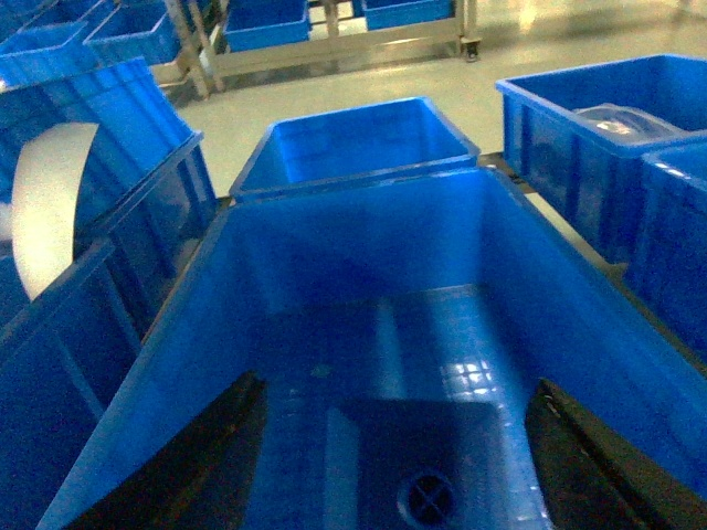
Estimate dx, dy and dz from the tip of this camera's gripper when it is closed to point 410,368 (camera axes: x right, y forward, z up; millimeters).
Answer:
(41, 370, -76)

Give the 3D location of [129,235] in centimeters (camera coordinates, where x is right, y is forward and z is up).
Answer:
(-30.6, 58.3, 5.2)

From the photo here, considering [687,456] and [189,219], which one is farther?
[189,219]

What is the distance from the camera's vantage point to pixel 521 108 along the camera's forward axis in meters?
0.778

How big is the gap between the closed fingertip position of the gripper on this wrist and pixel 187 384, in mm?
285

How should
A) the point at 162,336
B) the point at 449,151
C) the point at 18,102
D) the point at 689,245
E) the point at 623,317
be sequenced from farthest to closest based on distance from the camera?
the point at 449,151, the point at 18,102, the point at 689,245, the point at 162,336, the point at 623,317

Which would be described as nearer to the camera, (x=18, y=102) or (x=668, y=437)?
(x=668, y=437)

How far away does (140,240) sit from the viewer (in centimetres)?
61.2

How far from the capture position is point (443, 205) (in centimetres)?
53.7

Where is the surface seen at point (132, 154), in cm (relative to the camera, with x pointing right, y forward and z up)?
(-34.3, 66.0, 18.1)

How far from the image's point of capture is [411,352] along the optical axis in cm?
49.0

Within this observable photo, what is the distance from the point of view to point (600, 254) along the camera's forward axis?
59.9 cm

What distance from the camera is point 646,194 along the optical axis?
0.474 m

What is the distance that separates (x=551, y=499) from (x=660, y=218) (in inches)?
18.63

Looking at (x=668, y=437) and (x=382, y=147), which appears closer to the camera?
(x=668, y=437)

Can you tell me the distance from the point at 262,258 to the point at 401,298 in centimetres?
18.2

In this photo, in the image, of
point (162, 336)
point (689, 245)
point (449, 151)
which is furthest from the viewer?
point (449, 151)

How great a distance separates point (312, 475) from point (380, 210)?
0.304m

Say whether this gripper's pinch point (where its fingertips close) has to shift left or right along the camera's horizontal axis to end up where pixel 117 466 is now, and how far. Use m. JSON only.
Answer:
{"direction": "left", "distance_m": 0.146}

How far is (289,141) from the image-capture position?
0.896m

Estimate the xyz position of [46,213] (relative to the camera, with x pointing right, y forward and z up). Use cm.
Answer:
(-32.4, 45.5, 6.4)

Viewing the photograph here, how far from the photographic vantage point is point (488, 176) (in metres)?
0.498

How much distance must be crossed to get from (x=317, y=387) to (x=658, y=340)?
31.4 cm

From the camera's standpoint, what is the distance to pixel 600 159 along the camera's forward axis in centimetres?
55.5

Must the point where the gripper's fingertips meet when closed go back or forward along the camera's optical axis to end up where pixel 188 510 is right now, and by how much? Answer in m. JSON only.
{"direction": "back", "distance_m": 0.035}

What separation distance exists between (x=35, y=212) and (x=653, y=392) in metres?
0.558

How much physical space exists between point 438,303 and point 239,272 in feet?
0.782
